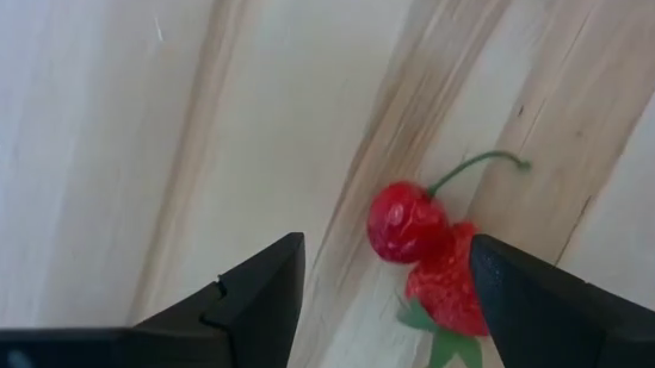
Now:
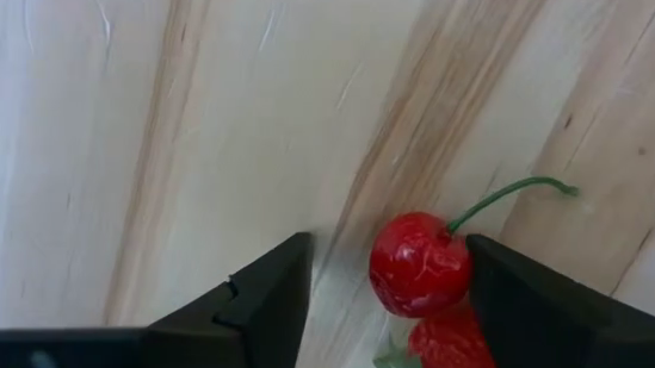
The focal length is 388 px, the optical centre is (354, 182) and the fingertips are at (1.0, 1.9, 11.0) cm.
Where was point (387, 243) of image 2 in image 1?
[381, 203]
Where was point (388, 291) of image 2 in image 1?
[382, 243]
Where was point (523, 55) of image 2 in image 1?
[484, 58]
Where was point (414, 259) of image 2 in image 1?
[402, 212]
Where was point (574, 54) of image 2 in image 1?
[523, 57]
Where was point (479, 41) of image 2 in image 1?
[450, 48]
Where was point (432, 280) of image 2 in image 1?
[416, 228]
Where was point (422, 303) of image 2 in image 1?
[409, 247]
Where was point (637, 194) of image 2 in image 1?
[577, 168]
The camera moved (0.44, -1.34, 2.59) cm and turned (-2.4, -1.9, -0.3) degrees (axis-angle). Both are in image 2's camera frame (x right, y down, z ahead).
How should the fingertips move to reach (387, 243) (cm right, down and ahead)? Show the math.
Same point in image 1: (381, 203)
Lens distortion: small
Without the rotation = (381, 203) rotated by (2.4, 1.9, 0.3) degrees = (394, 187)
Parallax in y = 187 - 243 = -56 px
Pixels from centre = 187 - 182 = 5 px
Depth = (focal length × move down - pixels from centre × move ahead) / parallax = (388 × (-1.34) - 5 × 2.59) / (-56) = (-519.92 - 12.95) / (-56) = -532.87 / (-56) = 9.5 cm
Right of the camera = (x - centre x) × depth / focal length = (387 - 354) × 9.5 / 388 = 0.8 cm
Down from the camera = (y - centre y) × depth / focal length = (243 - 182) × 9.5 / 388 = 1.5 cm
From the fingertips = (right, down, depth) - fingertips = (0.8, 1.5, 9.5) - (1.0, 1.9, 11.0) = (-0.2, -0.4, -1.5) cm
Between the fingers? yes
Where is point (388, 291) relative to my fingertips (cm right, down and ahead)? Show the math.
Same point in image 1: (382, 243)
Lens distortion: small
Without the rotation = (382, 243) rotated by (2.4, 1.9, 0.3) degrees = (394, 227)
Parallax in y = 227 - 291 = -64 px
Pixels from centre = 227 - 182 = 45 px
Depth = (focal length × move down - pixels from centre × move ahead) / parallax = (388 × (-1.34) - 45 × 2.59) / (-64) = (-519.92 - 116.55) / (-64) = -636.47 / (-64) = 9.9 cm
Right of the camera = (x - centre x) × depth / focal length = (388 - 354) × 9.9 / 388 = 0.9 cm
Down from the camera = (y - centre y) × depth / focal length = (291 - 182) × 9.9 / 388 = 2.8 cm
From the fingertips = (right, down, depth) - fingertips = (0.9, 2.8, 9.9) - (1.0, 1.9, 11.0) = (-0.1, 0.9, -1.1) cm
Between the fingers? yes
